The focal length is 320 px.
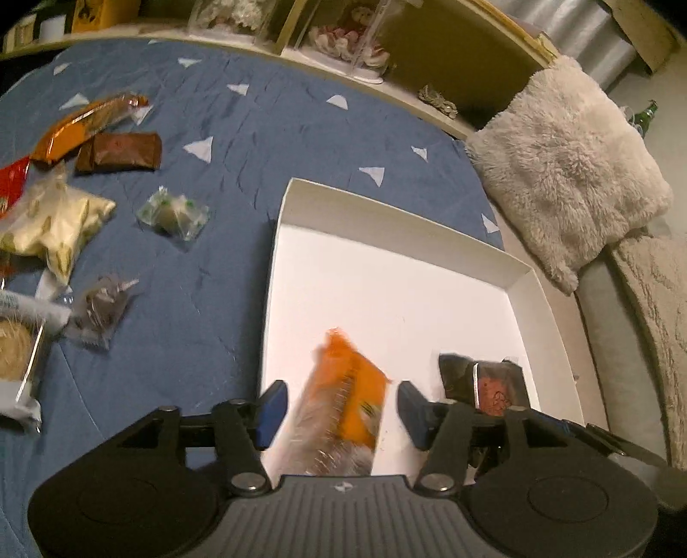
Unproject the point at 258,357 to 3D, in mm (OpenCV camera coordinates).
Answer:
(-58, 30, 215)

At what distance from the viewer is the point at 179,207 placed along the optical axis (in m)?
0.220

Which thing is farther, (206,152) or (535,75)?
(535,75)

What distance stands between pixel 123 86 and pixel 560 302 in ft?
2.548

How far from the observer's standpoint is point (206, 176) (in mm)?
264

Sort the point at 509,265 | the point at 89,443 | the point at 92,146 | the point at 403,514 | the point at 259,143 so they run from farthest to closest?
the point at 509,265 > the point at 259,143 > the point at 92,146 > the point at 89,443 > the point at 403,514

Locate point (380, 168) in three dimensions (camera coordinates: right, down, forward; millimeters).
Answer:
(50, -190, 386)

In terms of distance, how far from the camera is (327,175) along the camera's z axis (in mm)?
336

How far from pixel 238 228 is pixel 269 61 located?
1.274 ft

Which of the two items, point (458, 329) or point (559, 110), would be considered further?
point (559, 110)

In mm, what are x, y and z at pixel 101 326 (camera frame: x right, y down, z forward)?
(-149, 8, 158)

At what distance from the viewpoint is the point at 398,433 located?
22.6 cm

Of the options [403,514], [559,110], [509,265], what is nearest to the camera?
[403,514]

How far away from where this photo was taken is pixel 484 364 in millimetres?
208

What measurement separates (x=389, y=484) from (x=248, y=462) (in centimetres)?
3.3

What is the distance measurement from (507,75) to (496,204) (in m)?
0.493

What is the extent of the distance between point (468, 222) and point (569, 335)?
284 millimetres

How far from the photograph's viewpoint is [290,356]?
224mm

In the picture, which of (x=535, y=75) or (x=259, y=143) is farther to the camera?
(x=535, y=75)

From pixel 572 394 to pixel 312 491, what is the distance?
341mm

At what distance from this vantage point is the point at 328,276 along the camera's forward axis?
275 mm

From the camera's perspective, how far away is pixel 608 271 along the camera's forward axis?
475 millimetres

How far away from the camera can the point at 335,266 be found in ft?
0.932
